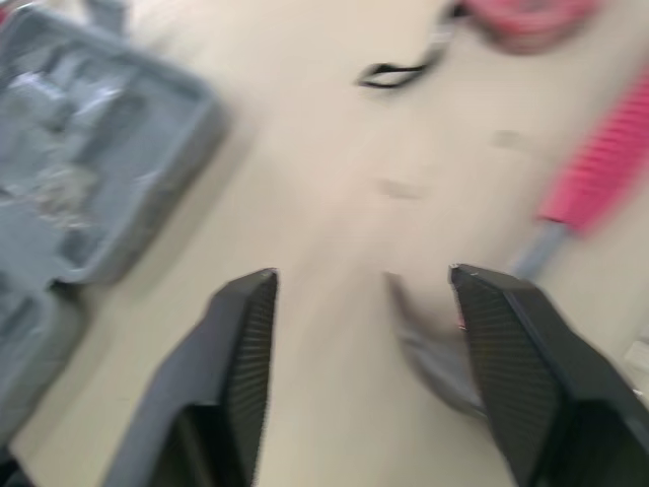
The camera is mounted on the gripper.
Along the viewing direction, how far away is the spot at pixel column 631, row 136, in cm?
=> The camera is 14.7 cm from the spot at pixel column 631, row 136.
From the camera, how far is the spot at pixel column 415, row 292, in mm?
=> I'd estimate 159 mm.
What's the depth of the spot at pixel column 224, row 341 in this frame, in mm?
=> Depth: 66 mm.
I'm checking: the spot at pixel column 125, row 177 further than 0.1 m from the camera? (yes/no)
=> yes
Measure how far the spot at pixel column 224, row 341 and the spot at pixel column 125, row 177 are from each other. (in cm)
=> 18.6 cm or so.
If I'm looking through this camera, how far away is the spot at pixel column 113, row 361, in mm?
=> 188 mm or so.
